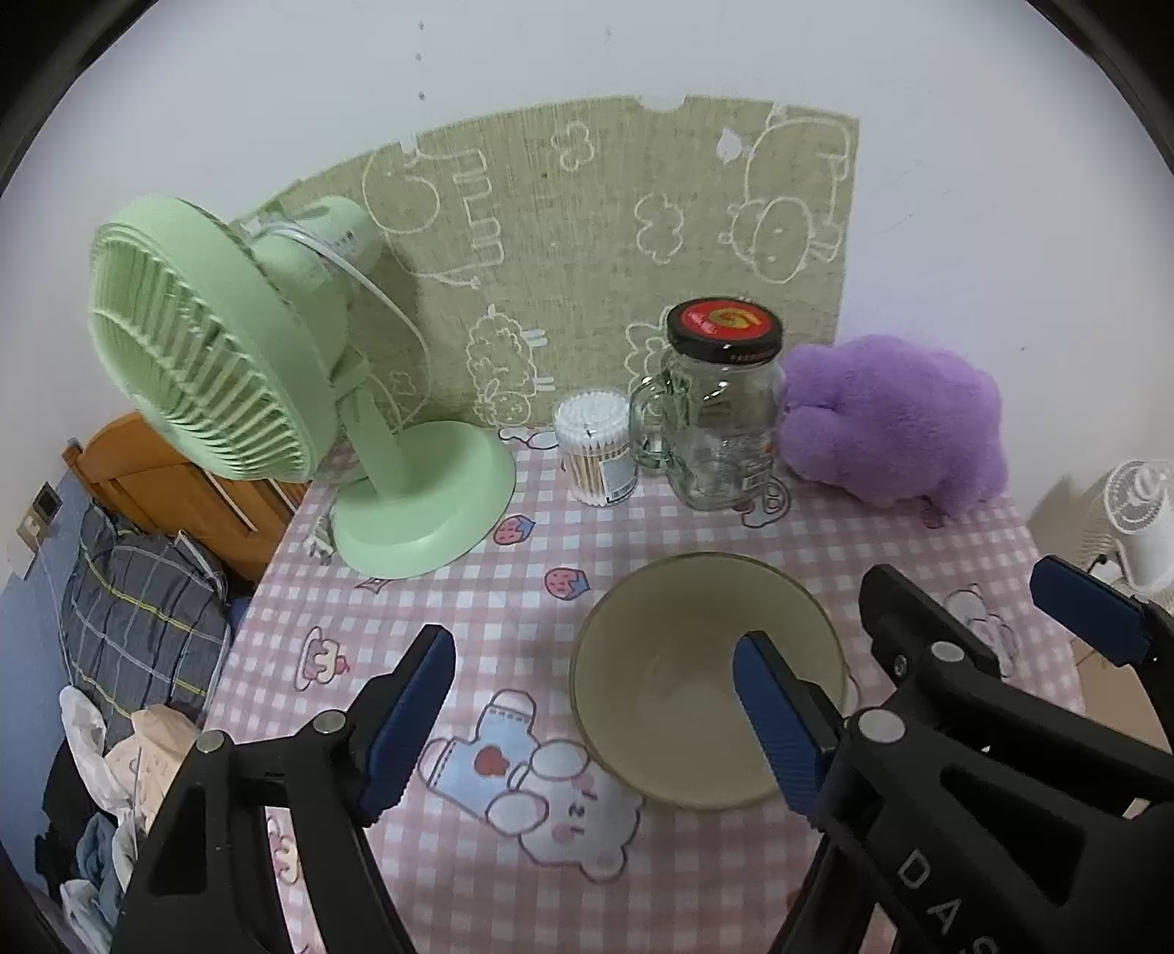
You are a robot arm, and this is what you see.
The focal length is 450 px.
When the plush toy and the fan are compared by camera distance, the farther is the plush toy.
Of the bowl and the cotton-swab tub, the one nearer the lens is the bowl.
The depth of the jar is 263mm.
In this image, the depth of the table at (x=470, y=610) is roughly 301mm.
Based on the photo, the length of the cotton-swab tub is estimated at 88mm.
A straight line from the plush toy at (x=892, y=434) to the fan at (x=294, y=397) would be 370mm long.
